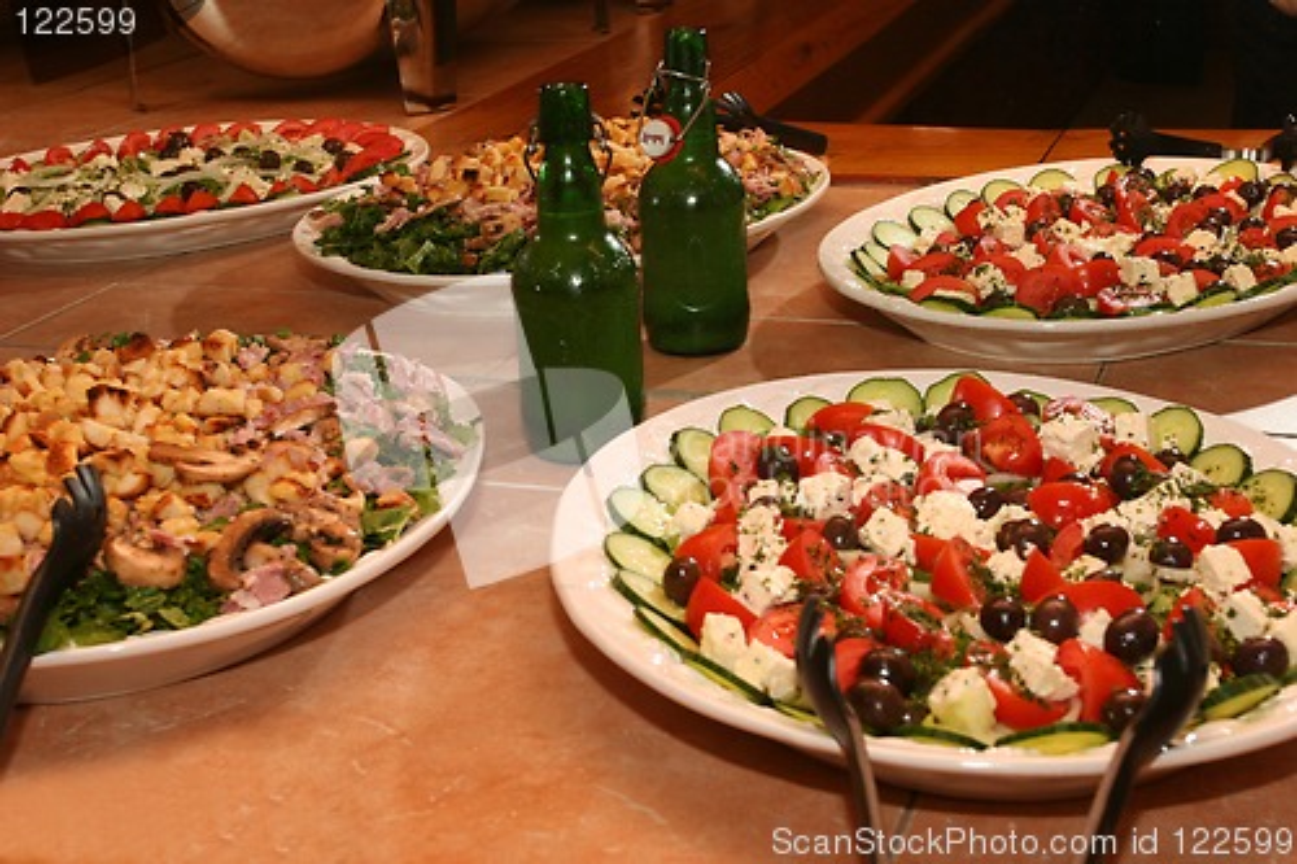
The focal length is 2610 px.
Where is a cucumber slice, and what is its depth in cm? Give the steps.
Pixel: (1059, 738)
Endpoints: (997, 743), (1111, 735)
Size in pixels = √((1111 - 997)² + (743 - 735)²) = 114 px
Physical size ≈ 5.1 cm
Distance = focal length × physical size / size in pixels = 2610 × 5.1 / 114 = 116.8 cm
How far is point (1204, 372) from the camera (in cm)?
172.8
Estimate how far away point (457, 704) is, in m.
1.35
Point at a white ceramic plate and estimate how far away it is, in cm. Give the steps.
Pixel: (501, 278)
Endpoints: (304, 258), (813, 206)
Size in pixels = √((813 - 304)² + (258 - 206)²) = 512 px
Physical size ≈ 37.5 cm
Distance = focal length × physical size / size in pixels = 2610 × 37.5 / 512 = 191.2 cm
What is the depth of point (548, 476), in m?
1.60
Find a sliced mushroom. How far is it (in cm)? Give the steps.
Pixel: (242, 543)
Endpoints: (211, 579), (276, 509)
Size in pixels = √((276 - 211)² + (579 - 509)²) = 96 px
Physical size ≈ 5.0 cm
Distance = focal length × physical size / size in pixels = 2610 × 5.0 / 96 = 135.9 cm
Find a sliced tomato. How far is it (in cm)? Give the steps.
Pixel: (1070, 502)
Endpoints: (1028, 504), (1116, 496)
Size in pixels = √((1116 - 1028)² + (504 - 496)²) = 88 px
Physical size ≈ 4.6 cm
Distance = focal length × physical size / size in pixels = 2610 × 4.6 / 88 = 136.4 cm
